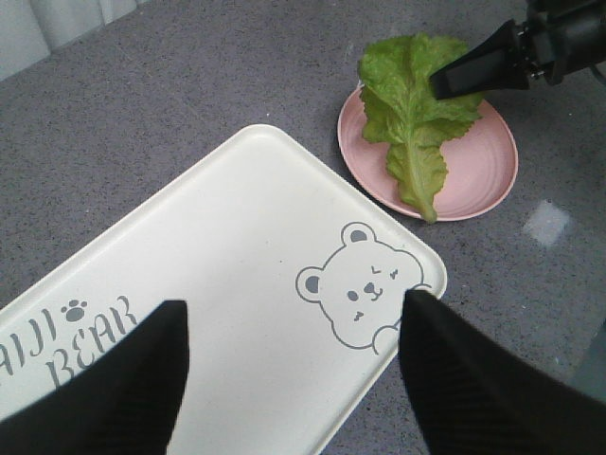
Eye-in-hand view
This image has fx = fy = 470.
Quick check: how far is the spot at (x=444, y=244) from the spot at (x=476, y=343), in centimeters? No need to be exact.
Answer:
About 41 centimeters.
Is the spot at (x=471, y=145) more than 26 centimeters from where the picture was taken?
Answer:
Yes.
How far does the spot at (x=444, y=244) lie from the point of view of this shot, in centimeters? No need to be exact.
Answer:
About 48 centimeters.
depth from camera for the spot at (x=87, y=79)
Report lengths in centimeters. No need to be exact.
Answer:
About 55 centimeters.
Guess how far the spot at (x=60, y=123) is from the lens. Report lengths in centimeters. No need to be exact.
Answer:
About 51 centimeters.
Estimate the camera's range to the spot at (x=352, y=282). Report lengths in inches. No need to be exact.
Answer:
About 18 inches.
